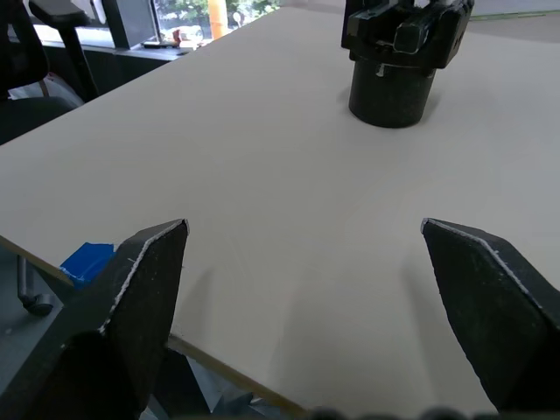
> Tell me if pixel (x=395, y=145) is beyond 500 millimetres from the camera.
No.
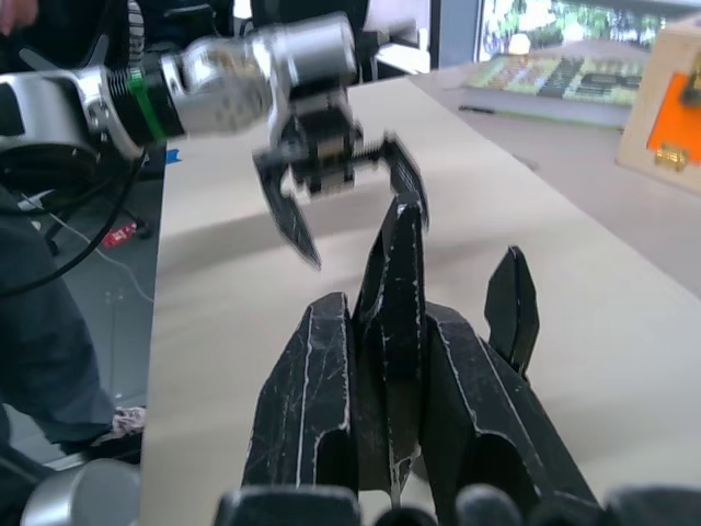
> Tell me if pixel (x=41, y=116) is beyond 200 millimetres from the camera.
Yes.
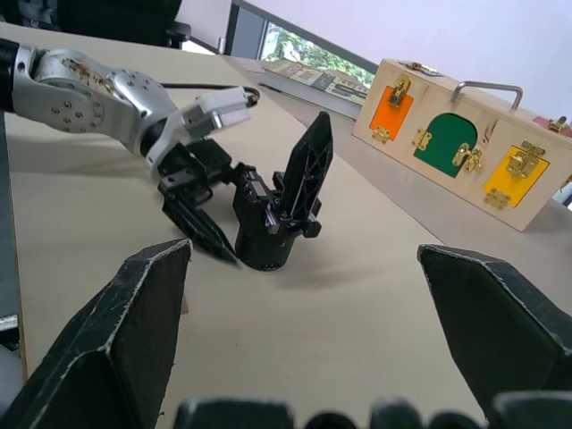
> Tell me if pixel (x=186, y=176) is beyond 100 millimetres from the camera.
Yes.
